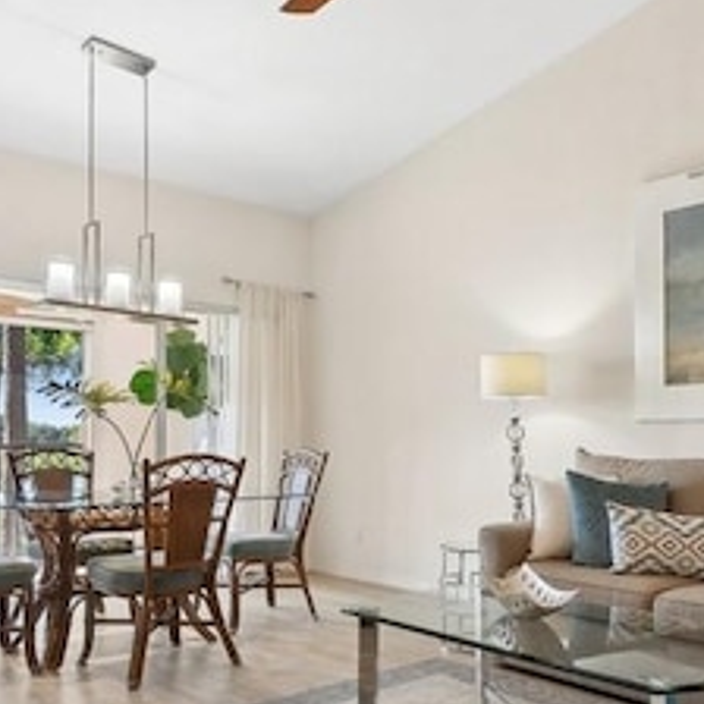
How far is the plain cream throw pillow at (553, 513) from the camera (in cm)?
381.6
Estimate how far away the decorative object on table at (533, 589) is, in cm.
298.6
